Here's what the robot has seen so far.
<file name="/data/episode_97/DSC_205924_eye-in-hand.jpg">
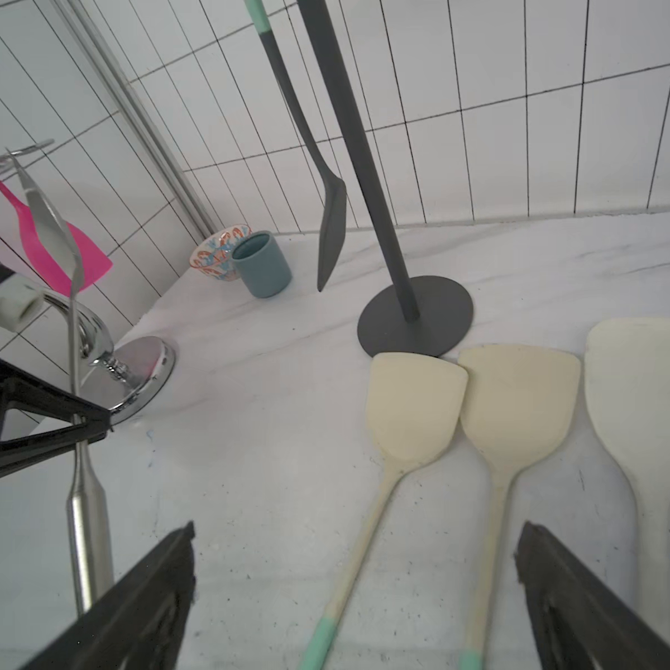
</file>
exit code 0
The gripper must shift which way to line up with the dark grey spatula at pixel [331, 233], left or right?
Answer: left
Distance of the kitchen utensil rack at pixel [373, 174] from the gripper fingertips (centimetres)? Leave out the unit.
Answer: 30.4
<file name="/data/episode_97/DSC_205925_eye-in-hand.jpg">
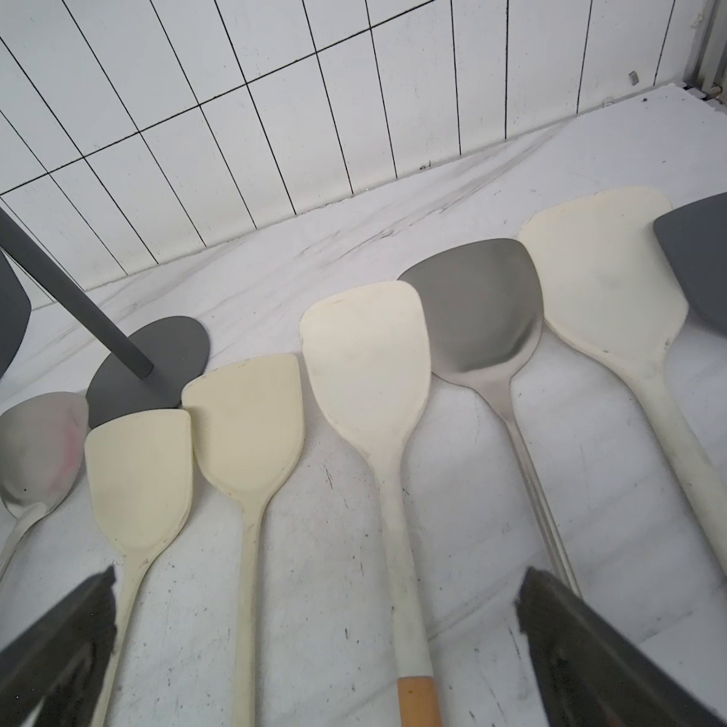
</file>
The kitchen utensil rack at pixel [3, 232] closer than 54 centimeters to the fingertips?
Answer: yes
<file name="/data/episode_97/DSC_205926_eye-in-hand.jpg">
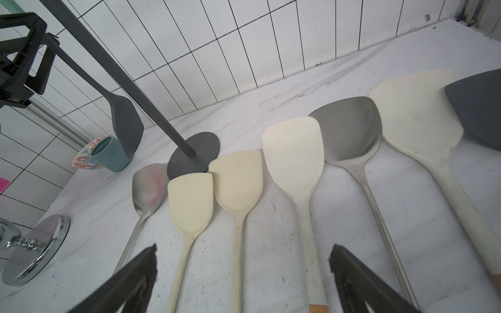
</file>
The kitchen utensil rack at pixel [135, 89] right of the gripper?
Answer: no
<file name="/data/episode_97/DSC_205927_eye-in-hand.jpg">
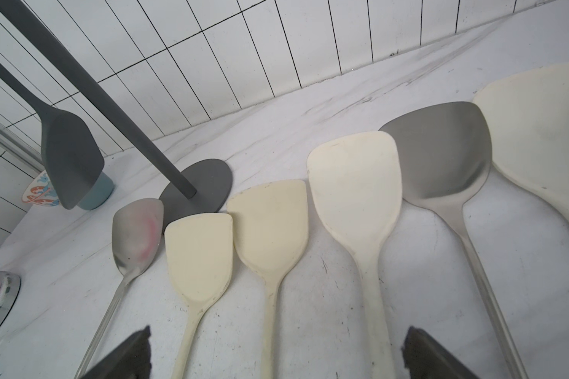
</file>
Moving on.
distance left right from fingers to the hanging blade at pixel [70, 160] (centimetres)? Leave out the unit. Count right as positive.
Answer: -22.9
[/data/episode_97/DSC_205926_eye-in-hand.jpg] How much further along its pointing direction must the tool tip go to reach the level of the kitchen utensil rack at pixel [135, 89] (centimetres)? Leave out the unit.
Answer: 23.8
